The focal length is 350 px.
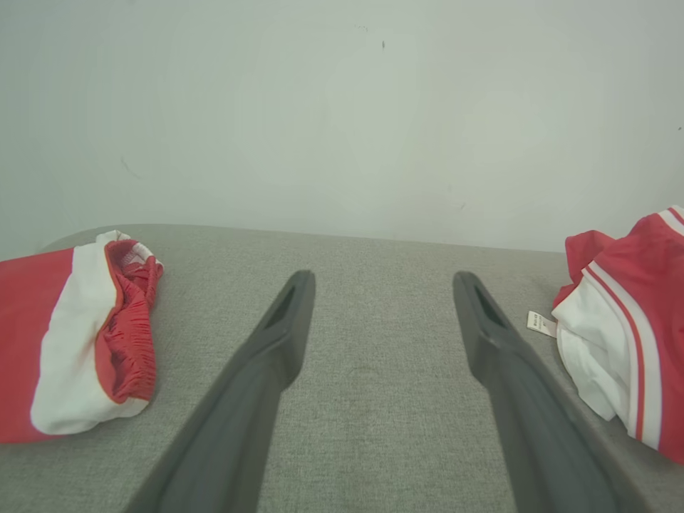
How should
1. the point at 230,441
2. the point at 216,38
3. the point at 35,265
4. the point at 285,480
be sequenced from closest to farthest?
1. the point at 230,441
2. the point at 285,480
3. the point at 35,265
4. the point at 216,38

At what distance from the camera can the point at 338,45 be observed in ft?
1.732

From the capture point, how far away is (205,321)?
11.51 inches

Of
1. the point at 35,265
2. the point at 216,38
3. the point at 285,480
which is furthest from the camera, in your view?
the point at 216,38

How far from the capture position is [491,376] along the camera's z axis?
7.5 centimetres

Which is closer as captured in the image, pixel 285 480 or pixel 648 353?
pixel 285 480

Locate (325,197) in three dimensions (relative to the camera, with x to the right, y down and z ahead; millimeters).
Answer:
(-29, -106, 629)

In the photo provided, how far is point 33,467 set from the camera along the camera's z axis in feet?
0.616

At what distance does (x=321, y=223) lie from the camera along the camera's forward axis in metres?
0.649

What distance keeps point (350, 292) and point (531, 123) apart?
1.578 feet

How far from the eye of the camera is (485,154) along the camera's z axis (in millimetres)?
597

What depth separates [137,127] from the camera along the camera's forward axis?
576 millimetres

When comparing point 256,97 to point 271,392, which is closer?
point 271,392

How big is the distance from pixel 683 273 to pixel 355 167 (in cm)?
47.8

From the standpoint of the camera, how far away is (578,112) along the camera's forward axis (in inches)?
22.27

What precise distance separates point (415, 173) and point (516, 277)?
28.9 cm

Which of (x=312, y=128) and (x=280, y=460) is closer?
(x=280, y=460)

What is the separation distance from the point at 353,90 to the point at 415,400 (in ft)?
1.601

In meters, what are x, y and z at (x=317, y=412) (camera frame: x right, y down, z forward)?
(-0.016, 0.102, 0.223)

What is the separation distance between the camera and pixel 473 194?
62.9cm

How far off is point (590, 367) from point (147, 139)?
2.191 feet

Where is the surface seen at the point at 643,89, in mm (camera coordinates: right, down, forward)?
(525, -294, 547)

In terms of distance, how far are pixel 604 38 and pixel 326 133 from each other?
18.81 inches
